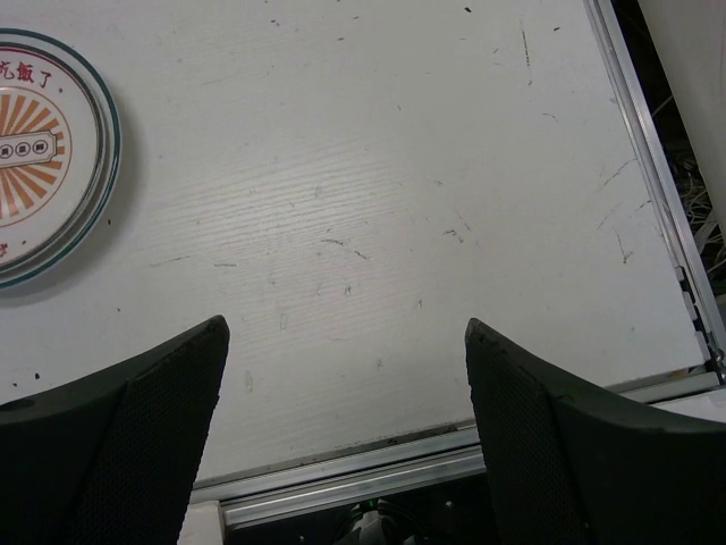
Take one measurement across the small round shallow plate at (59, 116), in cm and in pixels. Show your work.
Physical size ≈ 16.0 cm
Edges: (60, 43), (60, 259)
Size in pixels = 259 − 43 = 216 px
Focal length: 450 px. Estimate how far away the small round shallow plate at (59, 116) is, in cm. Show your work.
Depth = focal length × physical size ÷ size in pixels = 450 × 16.0 ÷ 216 = 33.3 cm
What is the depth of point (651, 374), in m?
0.30
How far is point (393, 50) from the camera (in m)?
0.34
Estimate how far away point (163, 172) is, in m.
0.33
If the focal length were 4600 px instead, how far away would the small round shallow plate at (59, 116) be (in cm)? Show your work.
Depth = focal length × physical size ÷ size in pixels = 4600 × 16.0 ÷ 216 = 340.7 cm
